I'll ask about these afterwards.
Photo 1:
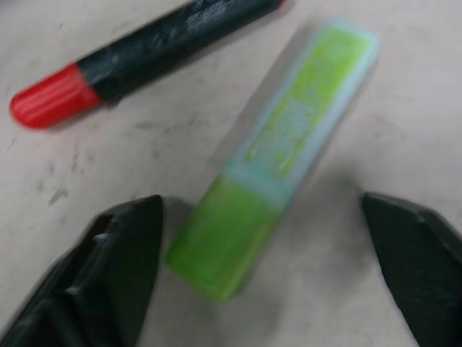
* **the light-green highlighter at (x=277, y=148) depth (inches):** 3.8
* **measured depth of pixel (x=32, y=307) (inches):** 2.2
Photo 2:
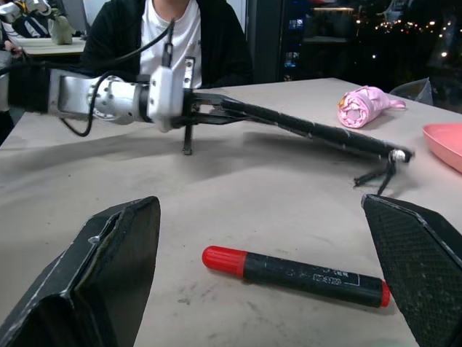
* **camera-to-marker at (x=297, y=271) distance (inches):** 7.6
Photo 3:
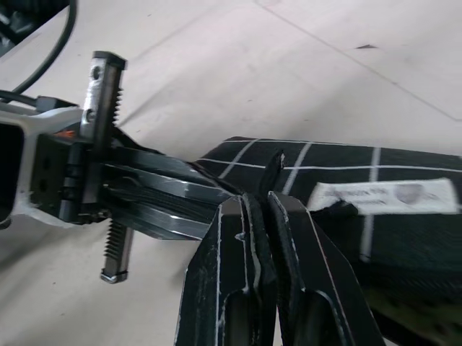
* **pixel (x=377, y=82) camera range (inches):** 8.2
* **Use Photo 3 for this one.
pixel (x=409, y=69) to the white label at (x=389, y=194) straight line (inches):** 5.1
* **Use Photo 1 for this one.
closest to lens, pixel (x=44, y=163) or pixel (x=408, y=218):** pixel (x=408, y=218)
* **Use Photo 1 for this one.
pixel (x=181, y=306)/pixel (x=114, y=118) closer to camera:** pixel (x=181, y=306)
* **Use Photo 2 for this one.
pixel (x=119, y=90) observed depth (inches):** 13.1
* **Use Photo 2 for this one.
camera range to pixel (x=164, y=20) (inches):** 33.0
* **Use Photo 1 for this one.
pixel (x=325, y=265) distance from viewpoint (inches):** 3.6
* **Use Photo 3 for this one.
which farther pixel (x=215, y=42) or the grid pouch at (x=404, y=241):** pixel (x=215, y=42)
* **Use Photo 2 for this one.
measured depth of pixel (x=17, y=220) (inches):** 10.4
